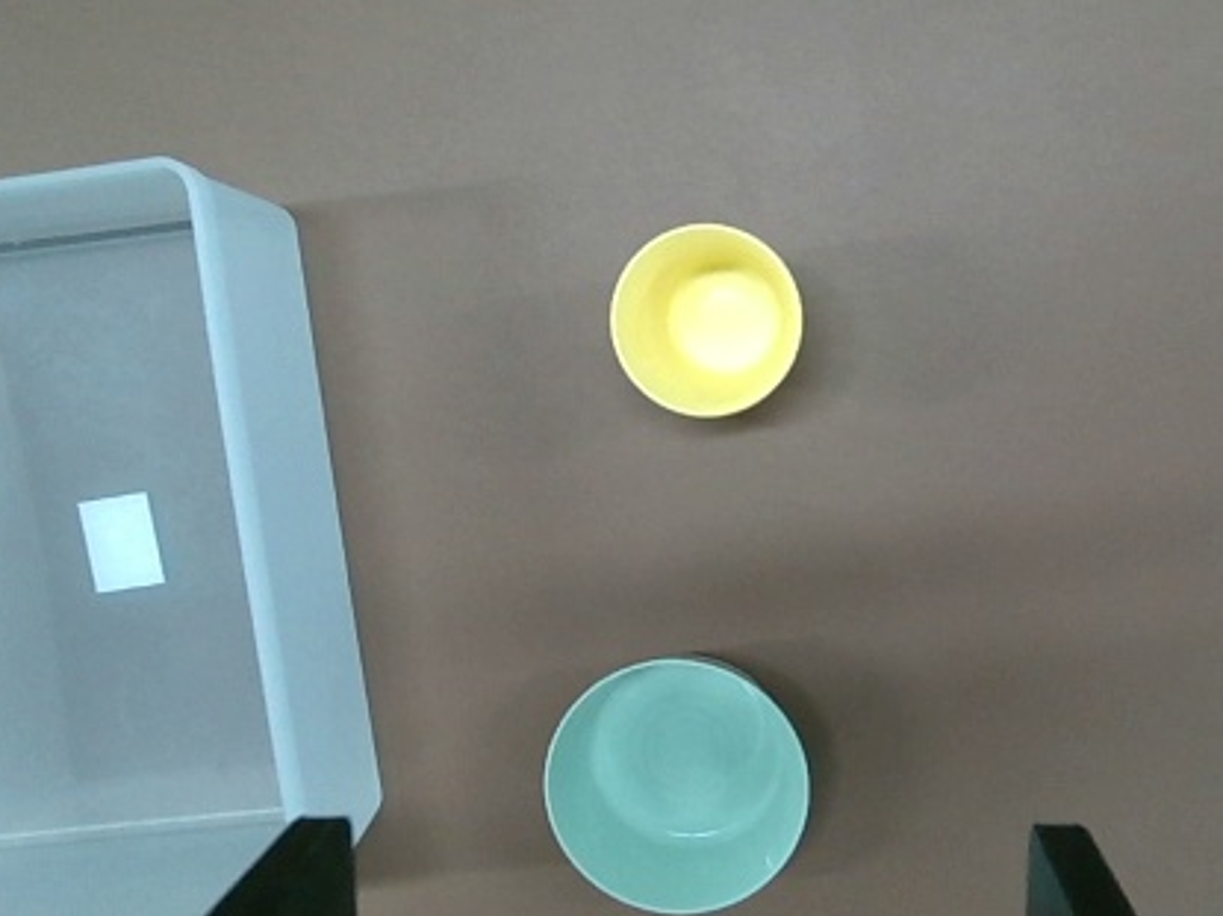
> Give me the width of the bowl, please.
Around 12.4 centimeters.
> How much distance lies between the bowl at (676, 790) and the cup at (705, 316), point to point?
Around 23.2 centimeters.
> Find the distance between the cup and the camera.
Around 53.5 centimeters.
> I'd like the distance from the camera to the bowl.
Around 55.8 centimeters.
